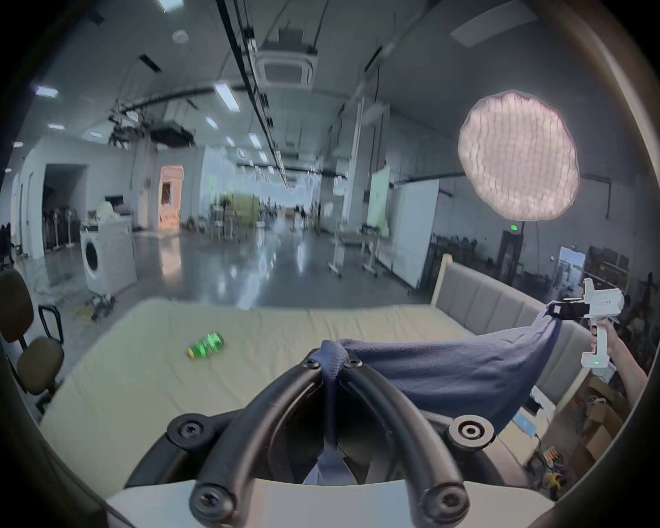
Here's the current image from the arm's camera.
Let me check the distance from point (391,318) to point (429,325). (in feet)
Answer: 0.8
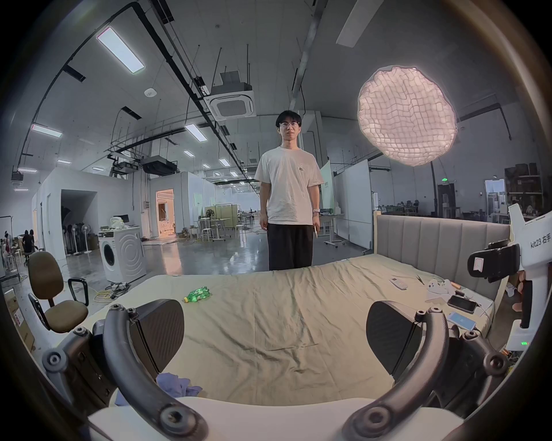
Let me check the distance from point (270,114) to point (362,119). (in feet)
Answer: 20.9
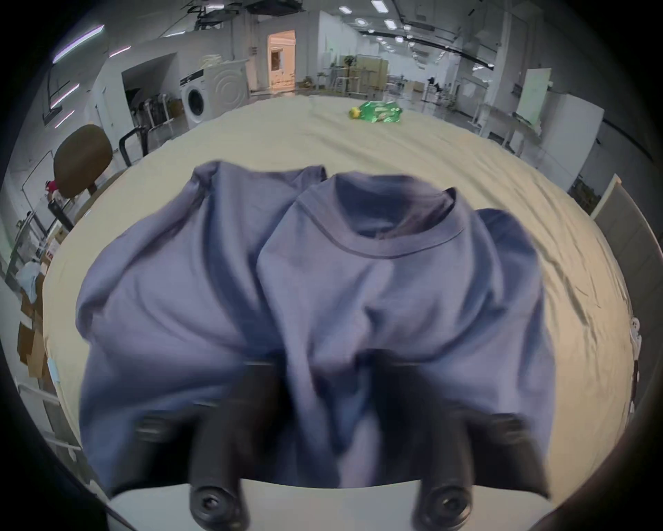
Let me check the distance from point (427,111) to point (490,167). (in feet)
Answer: 16.0
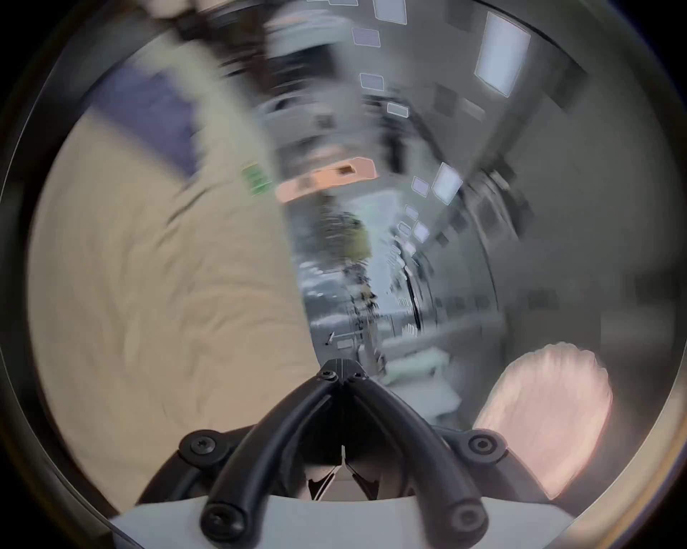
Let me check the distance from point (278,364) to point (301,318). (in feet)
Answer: 1.3
